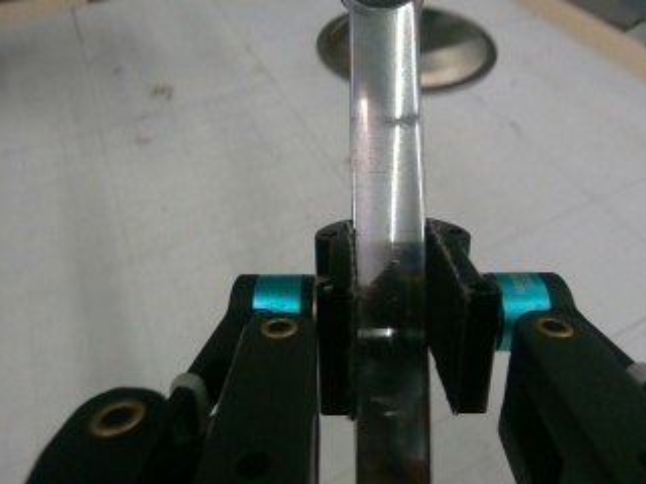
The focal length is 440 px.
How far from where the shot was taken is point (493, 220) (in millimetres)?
241

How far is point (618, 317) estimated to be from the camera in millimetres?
201

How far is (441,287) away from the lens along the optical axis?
0.272 feet

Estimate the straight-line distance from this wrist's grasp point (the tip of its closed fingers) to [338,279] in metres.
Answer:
0.033

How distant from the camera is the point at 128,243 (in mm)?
240

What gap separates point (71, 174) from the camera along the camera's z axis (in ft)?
0.904

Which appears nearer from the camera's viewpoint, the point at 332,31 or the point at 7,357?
the point at 7,357

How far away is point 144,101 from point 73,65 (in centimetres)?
8.7

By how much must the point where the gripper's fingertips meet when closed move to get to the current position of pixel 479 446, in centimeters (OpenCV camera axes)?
(4.7, 7.4, 5.7)

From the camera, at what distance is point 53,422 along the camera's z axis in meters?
0.182

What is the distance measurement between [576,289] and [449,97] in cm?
16.9

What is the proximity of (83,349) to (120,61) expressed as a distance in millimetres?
257

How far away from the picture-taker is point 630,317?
20.1 centimetres

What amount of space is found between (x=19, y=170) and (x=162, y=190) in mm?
96

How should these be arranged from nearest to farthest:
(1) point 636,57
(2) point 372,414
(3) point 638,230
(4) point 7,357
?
(2) point 372,414, (4) point 7,357, (3) point 638,230, (1) point 636,57

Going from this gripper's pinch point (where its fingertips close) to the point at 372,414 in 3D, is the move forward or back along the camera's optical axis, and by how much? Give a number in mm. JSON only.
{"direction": "back", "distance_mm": 30}

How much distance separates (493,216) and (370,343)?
0.184 metres

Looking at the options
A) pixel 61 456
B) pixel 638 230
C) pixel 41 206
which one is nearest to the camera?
pixel 61 456

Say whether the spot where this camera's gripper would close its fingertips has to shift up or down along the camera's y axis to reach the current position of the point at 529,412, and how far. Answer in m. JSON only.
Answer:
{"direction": "down", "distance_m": 0.020}

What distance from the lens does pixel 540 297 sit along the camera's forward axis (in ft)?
0.246

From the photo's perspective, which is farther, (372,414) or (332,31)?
(332,31)

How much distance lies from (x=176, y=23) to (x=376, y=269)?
0.397 meters

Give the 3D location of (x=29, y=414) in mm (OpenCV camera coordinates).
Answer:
(-120, 71, 185)

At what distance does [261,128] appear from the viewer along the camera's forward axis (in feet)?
0.980

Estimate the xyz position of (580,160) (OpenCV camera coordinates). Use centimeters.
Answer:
(16.4, -5.2, 27.1)

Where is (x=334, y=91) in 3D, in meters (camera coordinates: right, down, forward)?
(0.008, -0.111, 0.324)
